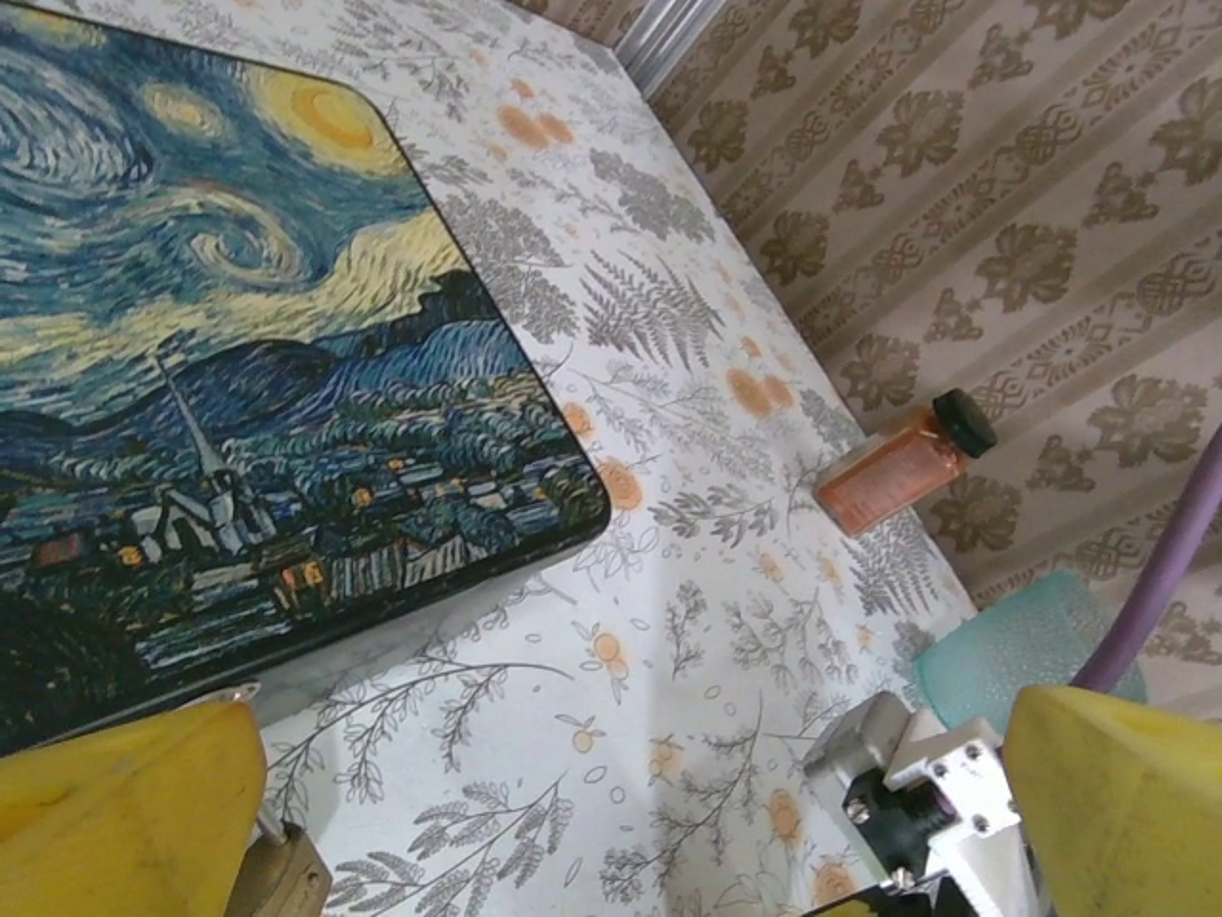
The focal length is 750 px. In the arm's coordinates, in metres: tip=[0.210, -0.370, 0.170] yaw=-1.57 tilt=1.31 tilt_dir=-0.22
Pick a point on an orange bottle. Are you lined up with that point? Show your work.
Orange bottle: pixel (919, 453)
Where the gripper would land if lowered straight down: below the image
Gap right in the image ≈ 0.275 m
Gap up in the image ≈ 0.267 m
Image right, in the arm's axes = (cos(yaw), sin(yaw)) = (cos(-1.57), sin(-1.57)) = (0.001, -1.000)
Image up, in the arm's axes = (-sin(yaw), cos(yaw)) = (1.000, 0.001)
Move = gap right * image right + gap up * image up = 0.275 * (0.001, -1.000) + 0.267 * (1.000, 0.001) = (0.267, -0.275) m
Goal = tip + move = (0.210, -0.370) + (0.267, -0.275) = (0.477, -0.645) m
Distance to move = sqrt(0.267^2 + (-0.275)^2) = 0.383 m
Lined up (within 0.02 m)? 0.383 >= 0.02, so no
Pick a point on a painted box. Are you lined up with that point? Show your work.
Painted box: pixel (281, 430)
Where the gripper would land if lowered straight down: below the image
Gap right in the image ≈ -0.046 m
Gap up in the image ≈ 0.078 m
Image right, in the arm's axes = (cos(yaw), sin(yaw)) = (cos(-1.57), sin(-1.57)) = (0.001, -1.000)
Image up, in the arm's axes = (-sin(yaw), cos(yaw)) = (1.000, 0.001)
Move = gap right * image right + gap up * image up = -0.046 * (0.001, -1.000) + 0.078 * (1.000, 0.001) = (0.078, 0.046) m
Goal = tip + move = (0.210, -0.370) + (0.078, 0.046) = (0.288, -0.324) m
Distance to move = sqrt(0.078^2 + 0.046^2) = 0.091 m
Lined up (within 0.02 m)? 0.091 >= 0.02, so no
